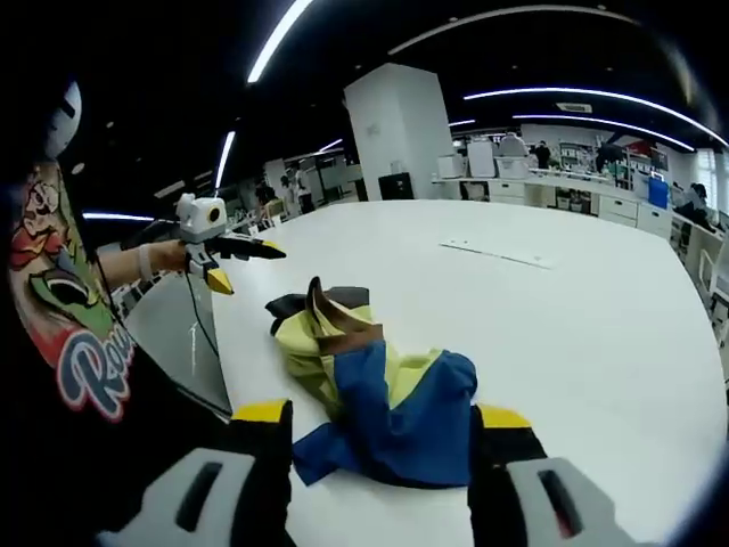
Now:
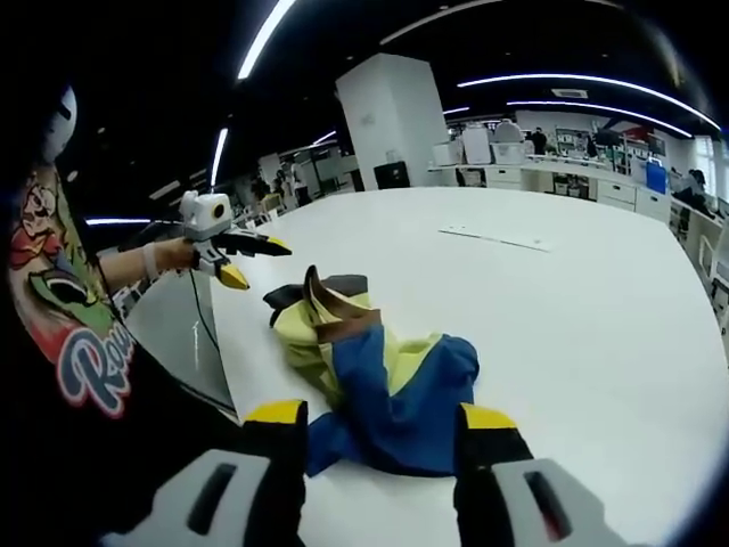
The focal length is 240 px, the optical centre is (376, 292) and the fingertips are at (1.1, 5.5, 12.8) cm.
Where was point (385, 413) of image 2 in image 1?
[384, 426]
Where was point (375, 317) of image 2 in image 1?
[377, 332]
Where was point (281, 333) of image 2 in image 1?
[283, 342]
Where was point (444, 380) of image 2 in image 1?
[443, 394]
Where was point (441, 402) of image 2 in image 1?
[440, 416]
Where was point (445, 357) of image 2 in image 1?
[445, 372]
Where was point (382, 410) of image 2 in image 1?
[382, 423]
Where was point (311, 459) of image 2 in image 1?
[308, 467]
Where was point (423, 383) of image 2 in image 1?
[422, 397]
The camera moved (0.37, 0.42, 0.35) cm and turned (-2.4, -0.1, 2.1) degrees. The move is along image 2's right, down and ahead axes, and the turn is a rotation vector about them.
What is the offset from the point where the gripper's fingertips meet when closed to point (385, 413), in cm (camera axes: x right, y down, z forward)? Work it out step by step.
Same point in image 1: (384, 426)
Lens distortion: too large to triangulate
Depth ≈ 16.1 cm
Right of the camera ≈ 0.6 cm
Down from the camera ≈ 8.9 cm
From the fingertips = (right, down, depth) − fingertips = (0.6, 8.9, 16.1) − (1.1, 5.5, 12.8) = (-0.5, 3.4, 3.3) cm
Between the fingers? no
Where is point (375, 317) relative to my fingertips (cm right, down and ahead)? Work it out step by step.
Same point in image 1: (377, 332)
Lens distortion: small
With the camera's turn undone = (377, 332) rotated by (2.4, 0.1, -2.1) degrees = (379, 322)
Disparity in y = 322 − 317 = 5 px, too small to triangulate
Depth ≈ 21.6 cm
Right of the camera = (x − centre x) × depth / focal length = (375 − 376) × 21.6 / 240 = -0.1 cm
Down from the camera = (y − centre y) × depth / focal length = (317 − 292) × 21.6 / 240 = 2.2 cm
From the fingertips = (right, down, depth) − fingertips = (-0.1, 2.2, 21.6) − (1.1, 5.5, 12.8) = (-1.2, -3.3, 8.8) cm
Between the fingers? no
